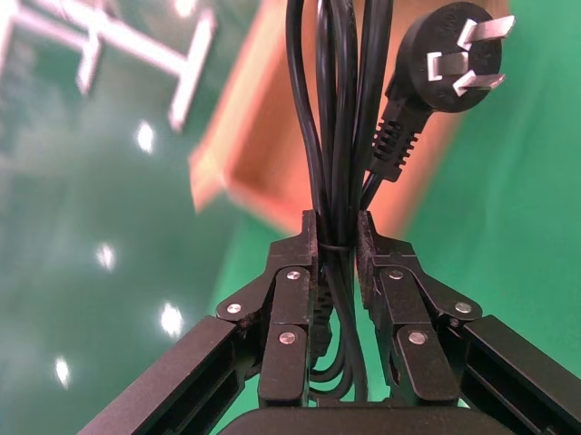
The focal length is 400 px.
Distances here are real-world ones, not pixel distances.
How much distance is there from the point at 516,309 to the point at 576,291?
41mm

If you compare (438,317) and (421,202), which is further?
(421,202)

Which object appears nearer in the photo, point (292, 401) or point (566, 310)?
point (292, 401)

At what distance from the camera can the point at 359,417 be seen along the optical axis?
0.069m

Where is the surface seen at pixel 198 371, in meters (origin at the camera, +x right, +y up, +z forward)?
(-0.020, -0.034, 0.088)

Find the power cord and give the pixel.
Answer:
(337, 109)

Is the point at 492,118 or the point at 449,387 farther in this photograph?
the point at 492,118

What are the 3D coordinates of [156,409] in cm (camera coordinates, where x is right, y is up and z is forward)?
(-2.6, -3.7, 7.8)

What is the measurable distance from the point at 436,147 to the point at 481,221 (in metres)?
0.069

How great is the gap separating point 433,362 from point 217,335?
51mm

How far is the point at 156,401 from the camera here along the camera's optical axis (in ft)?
0.259

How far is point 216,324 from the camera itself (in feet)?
0.334

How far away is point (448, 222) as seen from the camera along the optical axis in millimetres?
314

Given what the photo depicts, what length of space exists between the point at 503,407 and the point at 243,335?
2.60 inches

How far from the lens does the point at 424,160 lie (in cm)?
31.6

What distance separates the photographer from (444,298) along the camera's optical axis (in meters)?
0.111

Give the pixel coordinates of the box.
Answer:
(247,146)

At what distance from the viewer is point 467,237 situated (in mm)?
305

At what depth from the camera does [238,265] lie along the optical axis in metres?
0.451
